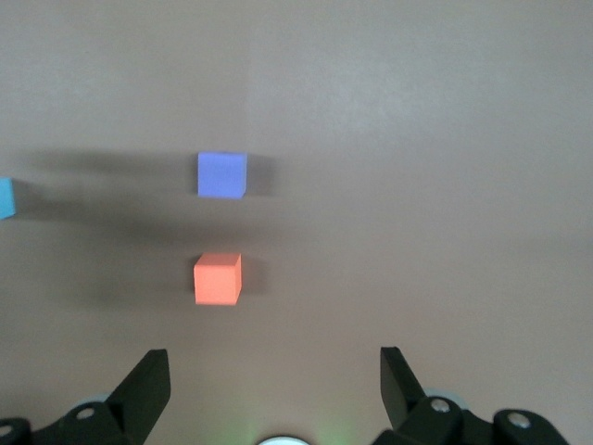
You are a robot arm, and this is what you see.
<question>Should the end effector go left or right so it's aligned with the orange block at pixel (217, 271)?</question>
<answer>Left</answer>
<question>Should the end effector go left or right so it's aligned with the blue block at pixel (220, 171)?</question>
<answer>Left</answer>
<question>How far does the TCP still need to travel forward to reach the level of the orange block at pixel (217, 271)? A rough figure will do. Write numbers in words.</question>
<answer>Thirty-seven centimetres</answer>
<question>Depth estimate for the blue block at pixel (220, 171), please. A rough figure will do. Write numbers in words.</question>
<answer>Fifty centimetres</answer>
